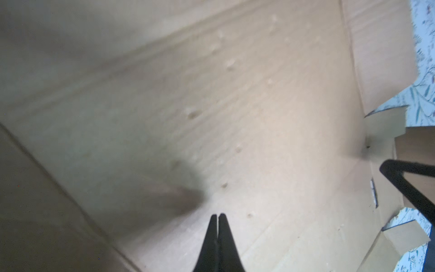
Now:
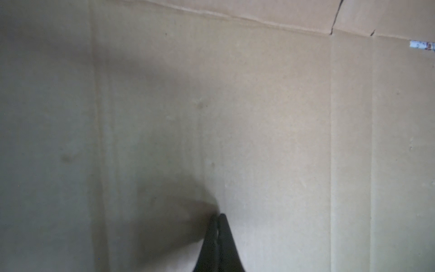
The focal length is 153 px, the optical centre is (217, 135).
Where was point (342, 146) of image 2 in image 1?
[288, 93]
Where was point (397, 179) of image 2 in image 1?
[334, 132]
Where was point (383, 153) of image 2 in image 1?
[323, 106]
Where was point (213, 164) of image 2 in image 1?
[153, 86]
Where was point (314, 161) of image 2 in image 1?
[261, 103]
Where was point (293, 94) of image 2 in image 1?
[242, 30]
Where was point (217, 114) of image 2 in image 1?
[158, 32]
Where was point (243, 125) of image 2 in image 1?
[188, 51]
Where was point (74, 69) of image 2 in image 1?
out of view
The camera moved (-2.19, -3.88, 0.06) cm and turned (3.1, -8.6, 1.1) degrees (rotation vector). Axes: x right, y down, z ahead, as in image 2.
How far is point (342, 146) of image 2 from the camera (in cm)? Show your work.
Same point in image 1: (288, 93)
Lens distortion: small
Without the rotation = (288, 93) rotated by (-3.1, 8.6, -1.1) degrees = (316, 97)
Parallax in y = 97 − 146 = -49 px
Pixels from centre = 97 − 135 = -38 px
Depth = (focal length × move down − pixels from centre × move ahead) / parallax = (153 × (-3.88) − (-38) × 0.06) / (-49) = (-593.64 − (-2.28)) / (-49) = -591.36 / (-49) = 12.1 cm
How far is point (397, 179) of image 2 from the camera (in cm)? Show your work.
Same point in image 1: (334, 132)
Lens distortion: small
Without the rotation = (334, 132) rotated by (-3.1, 8.6, -1.1) degrees = (375, 138)
Parallax in y = 138 − 179 = -41 px
Pixels from centre = 138 − 135 = 3 px
Depth = (focal length × move down − pixels from centre × move ahead) / parallax = (153 × (-3.88) − 3 × 0.06) / (-41) = (-593.64 − 0.18) / (-41) = -593.82 / (-41) = 14.5 cm
